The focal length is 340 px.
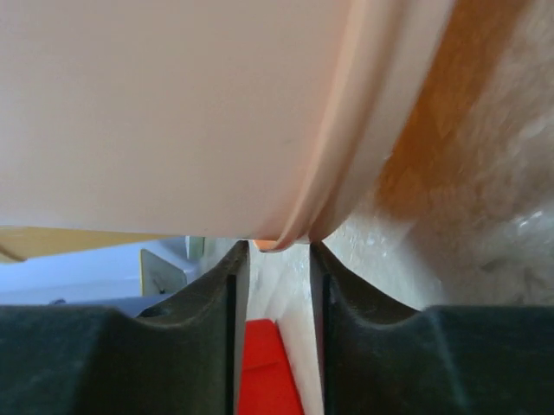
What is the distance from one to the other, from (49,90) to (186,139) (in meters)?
0.03

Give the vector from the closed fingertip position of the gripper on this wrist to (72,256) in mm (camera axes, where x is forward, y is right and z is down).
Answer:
(729, -548, 100)

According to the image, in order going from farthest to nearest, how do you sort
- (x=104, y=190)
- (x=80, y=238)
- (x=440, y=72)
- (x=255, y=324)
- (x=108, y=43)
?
(x=80, y=238), (x=255, y=324), (x=440, y=72), (x=104, y=190), (x=108, y=43)

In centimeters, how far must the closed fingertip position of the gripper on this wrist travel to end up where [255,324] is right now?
17.2

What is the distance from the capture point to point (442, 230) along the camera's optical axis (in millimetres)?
120

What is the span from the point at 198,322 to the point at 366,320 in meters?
0.03

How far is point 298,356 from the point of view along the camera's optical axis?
26.1 cm

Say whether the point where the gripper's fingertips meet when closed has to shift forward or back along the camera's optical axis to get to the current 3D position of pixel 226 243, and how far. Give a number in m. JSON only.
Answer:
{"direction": "forward", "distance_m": 0.364}

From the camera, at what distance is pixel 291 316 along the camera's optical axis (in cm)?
27.0

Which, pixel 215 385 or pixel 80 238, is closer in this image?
pixel 215 385

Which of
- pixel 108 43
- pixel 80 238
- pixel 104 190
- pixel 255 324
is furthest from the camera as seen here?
pixel 80 238

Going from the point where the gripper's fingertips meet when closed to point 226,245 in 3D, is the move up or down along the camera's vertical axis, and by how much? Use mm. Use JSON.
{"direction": "down", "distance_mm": 35}

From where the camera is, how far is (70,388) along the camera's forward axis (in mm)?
32

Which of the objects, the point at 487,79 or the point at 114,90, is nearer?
the point at 114,90

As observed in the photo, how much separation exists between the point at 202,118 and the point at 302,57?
2.7 centimetres

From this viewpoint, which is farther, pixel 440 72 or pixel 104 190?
pixel 440 72

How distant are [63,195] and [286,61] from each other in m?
0.07

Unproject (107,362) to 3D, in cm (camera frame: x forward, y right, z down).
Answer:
(3.8, -2.0, 1.7)

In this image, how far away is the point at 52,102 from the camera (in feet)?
0.26

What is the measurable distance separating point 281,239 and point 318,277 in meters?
0.02

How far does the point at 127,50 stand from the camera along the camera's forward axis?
0.07 m

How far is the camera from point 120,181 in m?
0.09

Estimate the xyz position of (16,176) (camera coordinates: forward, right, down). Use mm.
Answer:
(92, -73, -10)

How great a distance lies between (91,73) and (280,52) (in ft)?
0.14

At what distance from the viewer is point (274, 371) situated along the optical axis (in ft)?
0.89

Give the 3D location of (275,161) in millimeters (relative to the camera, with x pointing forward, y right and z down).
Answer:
(90, -2, -13)

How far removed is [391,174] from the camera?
5.70 inches
